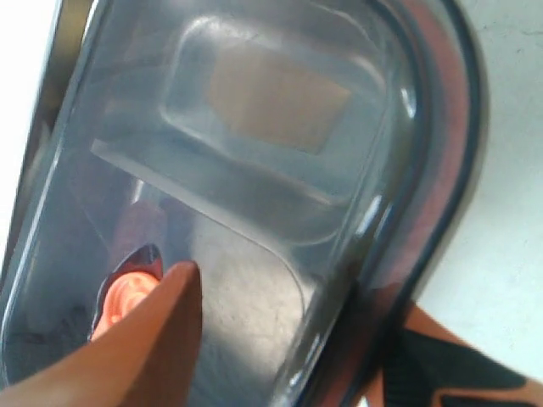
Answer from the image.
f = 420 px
Prompt: What's the distance to the point at (140, 378) from the camera position?
Response: 0.068 meters

Prompt: Okay, how far behind the point at (444, 348) does the point at (194, 64) sit?
Response: 0.132 meters

Prompt: Range to the point at (438, 364)?
Response: 0.070 meters

Prompt: How far into the scene is the point at (494, 190), counting from the camera?
Response: 0.156 meters

Prompt: Now find how far the point at (436, 324) is from the point at (444, 348).
Response: 0.010 meters

Prompt: Give me the range from the camera to the point at (168, 331).
Response: 0.086 meters

Prompt: What depth does the camera see the point at (436, 324) at?
Response: 0.085 meters

Prompt: how far away is the point at (194, 64) from the point at (438, 364)
Response: 0.176 meters

